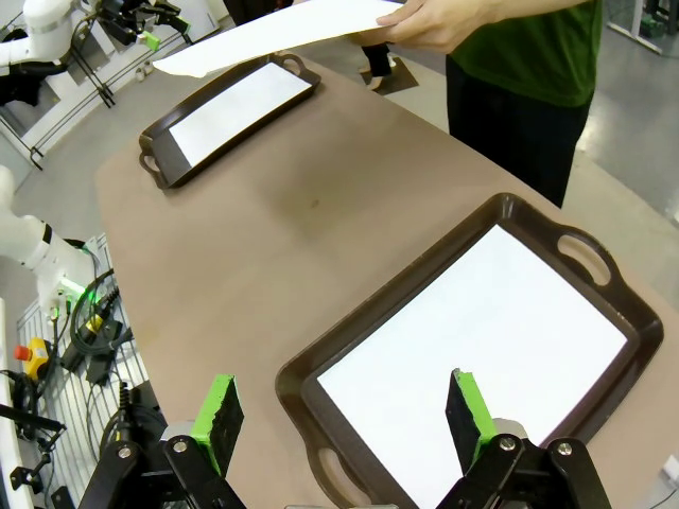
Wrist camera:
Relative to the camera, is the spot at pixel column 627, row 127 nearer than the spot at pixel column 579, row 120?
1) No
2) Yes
1)

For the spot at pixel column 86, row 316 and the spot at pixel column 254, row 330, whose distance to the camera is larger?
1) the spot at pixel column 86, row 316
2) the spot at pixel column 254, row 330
1)

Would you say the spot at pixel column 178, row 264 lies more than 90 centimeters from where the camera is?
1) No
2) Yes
1)

